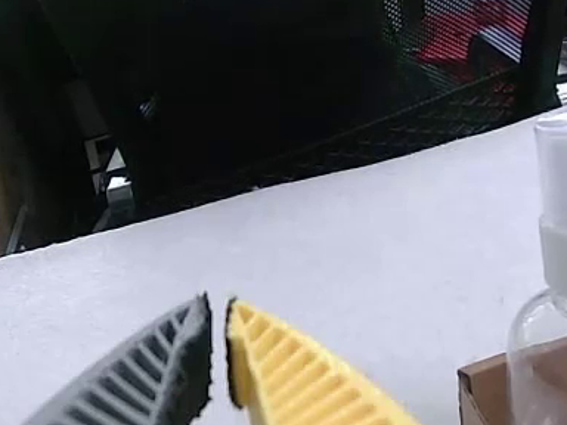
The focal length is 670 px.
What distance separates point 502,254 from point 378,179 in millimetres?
101

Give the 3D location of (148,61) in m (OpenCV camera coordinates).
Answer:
(-0.111, -0.125, 0.541)

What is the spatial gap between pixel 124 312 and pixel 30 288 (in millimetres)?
71

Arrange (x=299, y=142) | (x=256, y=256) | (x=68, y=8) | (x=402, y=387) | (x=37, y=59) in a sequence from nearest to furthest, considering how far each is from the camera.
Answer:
(x=402, y=387), (x=256, y=256), (x=68, y=8), (x=299, y=142), (x=37, y=59)

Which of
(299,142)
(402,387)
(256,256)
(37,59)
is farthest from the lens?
(37,59)

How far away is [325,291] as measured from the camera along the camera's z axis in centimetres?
35.2

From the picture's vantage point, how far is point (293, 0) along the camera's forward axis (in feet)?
1.71

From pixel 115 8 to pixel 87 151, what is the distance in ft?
3.81

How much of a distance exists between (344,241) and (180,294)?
0.10m

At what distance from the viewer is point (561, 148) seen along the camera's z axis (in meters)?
0.15

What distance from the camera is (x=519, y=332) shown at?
187 mm

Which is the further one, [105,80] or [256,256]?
[105,80]

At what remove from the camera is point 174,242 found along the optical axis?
1.336 feet

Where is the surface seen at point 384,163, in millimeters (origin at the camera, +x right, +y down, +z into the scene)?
(67, -33, 440)

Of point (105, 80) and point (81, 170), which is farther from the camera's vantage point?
point (81, 170)

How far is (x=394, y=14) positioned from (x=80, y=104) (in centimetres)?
113.8

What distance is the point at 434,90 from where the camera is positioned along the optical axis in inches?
24.10

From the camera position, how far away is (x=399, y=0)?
54.2 cm

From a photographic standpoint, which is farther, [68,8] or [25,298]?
[68,8]

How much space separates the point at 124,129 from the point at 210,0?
14.6cm

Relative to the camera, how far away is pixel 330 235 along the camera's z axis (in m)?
0.39

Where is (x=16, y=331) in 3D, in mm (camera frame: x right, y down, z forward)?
(-146, 65, 363)

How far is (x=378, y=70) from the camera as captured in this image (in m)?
0.59
